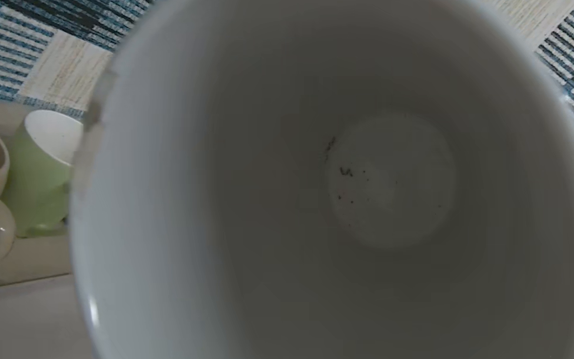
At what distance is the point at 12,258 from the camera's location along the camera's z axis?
0.37m

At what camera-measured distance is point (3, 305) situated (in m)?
0.34

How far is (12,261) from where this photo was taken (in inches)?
14.62

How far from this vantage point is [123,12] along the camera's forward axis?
0.65 meters

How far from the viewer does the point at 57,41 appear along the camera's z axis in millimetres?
614
